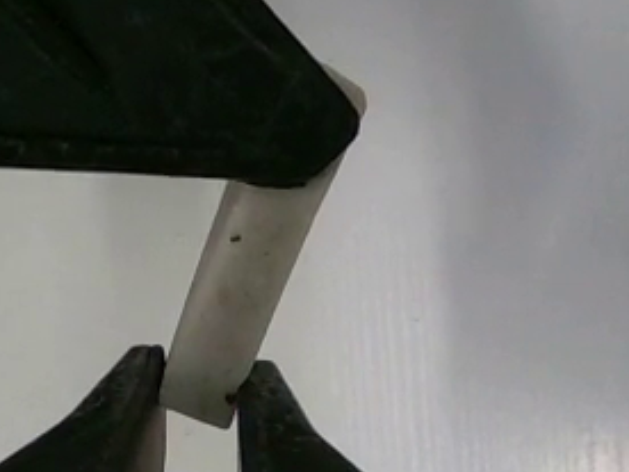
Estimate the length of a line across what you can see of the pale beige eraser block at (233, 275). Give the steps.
Real size ~ 1.3 cm
Endpoints: (201, 262), (281, 296)
Size in pixels = sqrt((281 - 201)**2 + (296 - 262)**2) = 87 px
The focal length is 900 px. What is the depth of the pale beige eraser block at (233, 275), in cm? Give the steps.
Distance from the camera = focal length * real size / size in pixels = 900 * 1.3 / 87 = 13.4 cm
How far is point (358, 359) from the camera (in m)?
0.32
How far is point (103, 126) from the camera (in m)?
0.11
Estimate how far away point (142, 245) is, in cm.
35.9
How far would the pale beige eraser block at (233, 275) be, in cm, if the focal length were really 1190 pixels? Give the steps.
Distance from the camera = focal length * real size / size in pixels = 1190 * 1.3 / 87 = 17.8 cm
